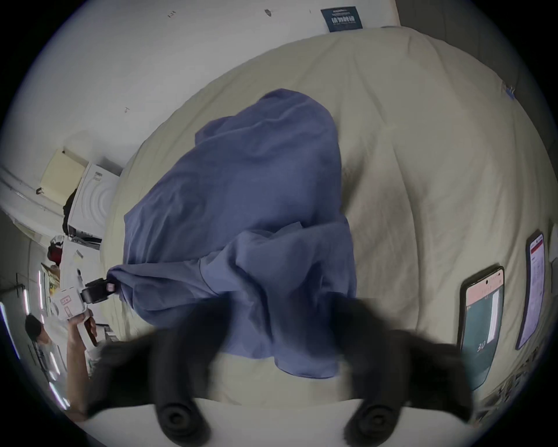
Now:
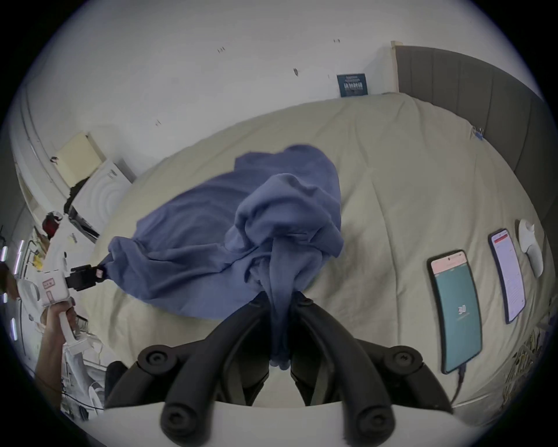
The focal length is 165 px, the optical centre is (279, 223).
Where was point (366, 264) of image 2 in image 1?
[381, 294]
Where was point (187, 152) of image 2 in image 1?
[161, 130]
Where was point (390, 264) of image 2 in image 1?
[415, 294]
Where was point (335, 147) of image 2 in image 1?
[330, 92]
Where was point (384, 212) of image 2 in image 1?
[415, 205]
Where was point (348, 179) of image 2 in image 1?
[355, 143]
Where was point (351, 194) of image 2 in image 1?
[362, 171]
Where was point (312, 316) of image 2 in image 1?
on the gripper
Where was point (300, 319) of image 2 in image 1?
on the gripper
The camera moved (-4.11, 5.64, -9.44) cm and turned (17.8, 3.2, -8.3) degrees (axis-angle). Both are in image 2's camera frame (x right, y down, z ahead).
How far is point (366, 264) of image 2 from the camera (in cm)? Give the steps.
In image 1: (381, 294)
Lens distortion: too large to triangulate
Depth ~ 19.3 cm
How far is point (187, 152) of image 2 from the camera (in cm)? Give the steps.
In image 1: (161, 130)
Lens distortion: too large to triangulate
Depth ~ 77.9 cm
